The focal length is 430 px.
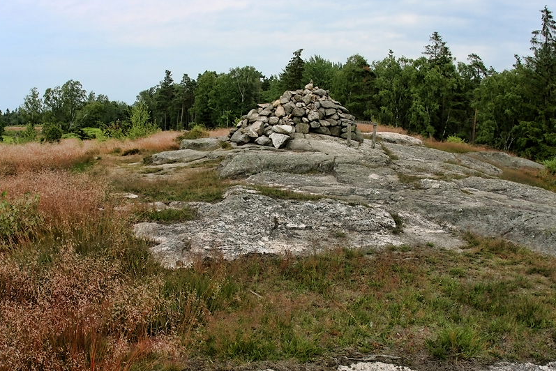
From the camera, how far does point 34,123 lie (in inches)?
2608

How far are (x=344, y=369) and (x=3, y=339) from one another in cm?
298

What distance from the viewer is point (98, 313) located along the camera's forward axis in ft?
12.7

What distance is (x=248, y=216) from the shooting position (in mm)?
8278

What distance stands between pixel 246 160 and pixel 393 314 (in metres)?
9.48

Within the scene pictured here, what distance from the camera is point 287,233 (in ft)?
25.9

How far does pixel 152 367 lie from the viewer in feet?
12.2

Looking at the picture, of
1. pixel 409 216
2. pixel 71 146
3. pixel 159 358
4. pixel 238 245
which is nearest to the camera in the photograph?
pixel 159 358

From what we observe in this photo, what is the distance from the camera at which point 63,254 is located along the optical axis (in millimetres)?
4800

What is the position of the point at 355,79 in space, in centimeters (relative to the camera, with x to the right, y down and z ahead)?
(992, -1357, 5692)

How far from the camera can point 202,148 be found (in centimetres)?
2001

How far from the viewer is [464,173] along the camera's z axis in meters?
15.0

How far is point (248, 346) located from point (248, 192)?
5774mm

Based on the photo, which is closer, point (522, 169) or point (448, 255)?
point (448, 255)

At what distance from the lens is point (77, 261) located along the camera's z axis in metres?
4.45

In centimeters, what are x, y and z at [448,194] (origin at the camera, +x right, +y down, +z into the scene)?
(435, 25, 1124)

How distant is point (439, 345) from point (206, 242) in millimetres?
3771

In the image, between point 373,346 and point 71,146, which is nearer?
point 373,346

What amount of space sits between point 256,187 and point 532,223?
582cm

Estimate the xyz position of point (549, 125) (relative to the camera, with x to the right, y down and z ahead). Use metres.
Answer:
(25.67, -5.67, 42.47)

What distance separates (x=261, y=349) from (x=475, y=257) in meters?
4.70

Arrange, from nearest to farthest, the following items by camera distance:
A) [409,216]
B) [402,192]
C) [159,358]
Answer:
[159,358] < [409,216] < [402,192]

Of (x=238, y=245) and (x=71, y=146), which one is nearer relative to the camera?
(x=238, y=245)
